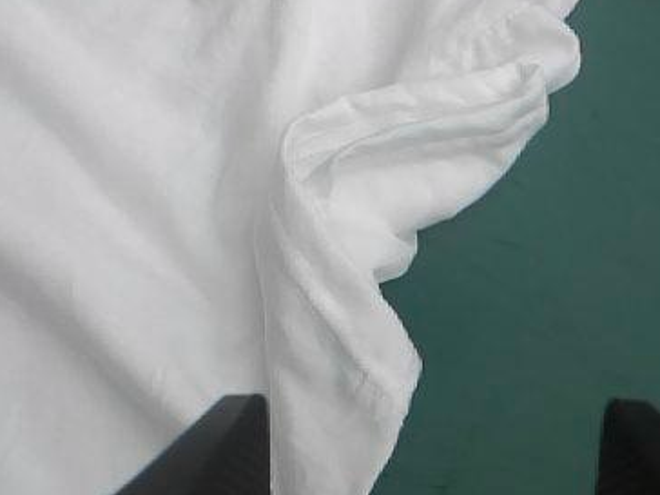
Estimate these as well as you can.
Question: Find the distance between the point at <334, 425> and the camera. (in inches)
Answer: The point at <334, 425> sits about 10.7 inches away.

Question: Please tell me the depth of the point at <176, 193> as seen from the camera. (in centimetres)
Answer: The camera is 30.0 centimetres from the point at <176, 193>.

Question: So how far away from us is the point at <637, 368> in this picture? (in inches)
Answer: Looks like 12.0 inches.

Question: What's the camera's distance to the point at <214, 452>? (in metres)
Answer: Depth: 0.102 metres.

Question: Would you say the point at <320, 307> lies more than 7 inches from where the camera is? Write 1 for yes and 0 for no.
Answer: 1

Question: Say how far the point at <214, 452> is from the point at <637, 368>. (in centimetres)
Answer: My estimate is 23.7 centimetres.

